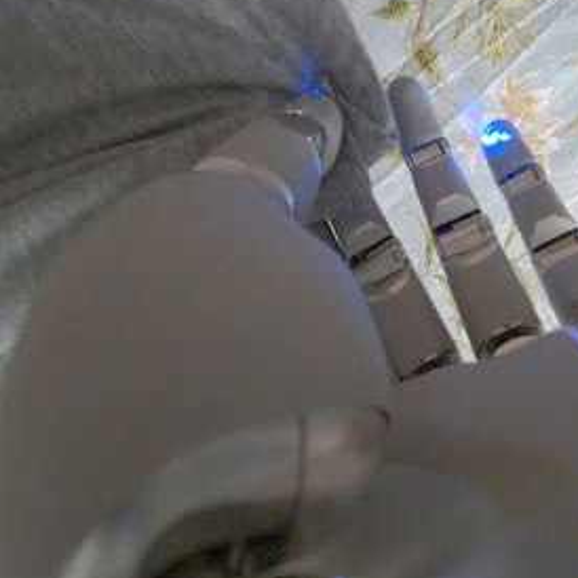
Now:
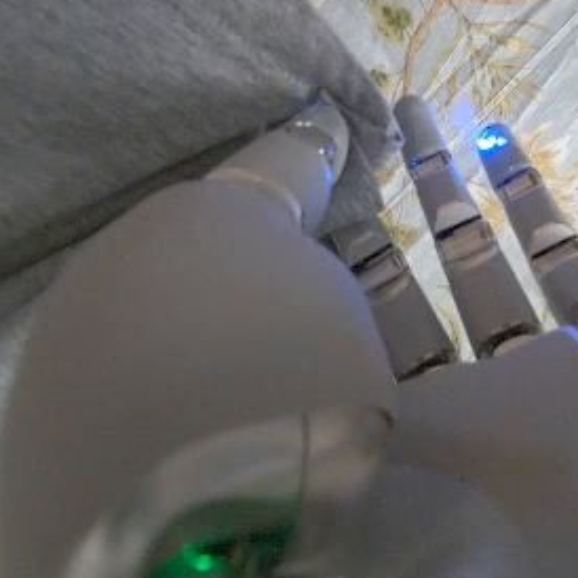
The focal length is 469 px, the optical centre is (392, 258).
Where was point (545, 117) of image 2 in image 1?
[534, 66]
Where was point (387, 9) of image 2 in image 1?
out of view
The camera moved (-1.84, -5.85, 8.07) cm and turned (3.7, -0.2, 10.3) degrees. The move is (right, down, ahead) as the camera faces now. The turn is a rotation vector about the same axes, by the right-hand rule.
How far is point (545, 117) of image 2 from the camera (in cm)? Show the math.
In image 1: (534, 66)
Lens distortion: small, but non-square pixels can throw off triangulation
Depth ≈ 40.8 cm
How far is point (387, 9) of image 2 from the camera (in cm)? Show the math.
In image 1: out of view, so can't triangulate
Depth ≈ 39.0 cm
